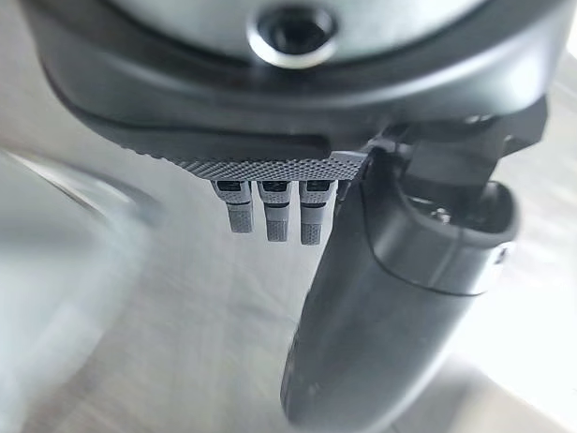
Query: Find the distance between the spot at pixel (155, 347) and the camera.
Result: Somewhere near 583 mm.
Query: is the spot at pixel (131, 425) behind the spot at pixel (47, 7) depth-wise
Result: Yes.
Query: The spot at pixel (175, 220): less than 860 mm from camera?
Result: Yes.
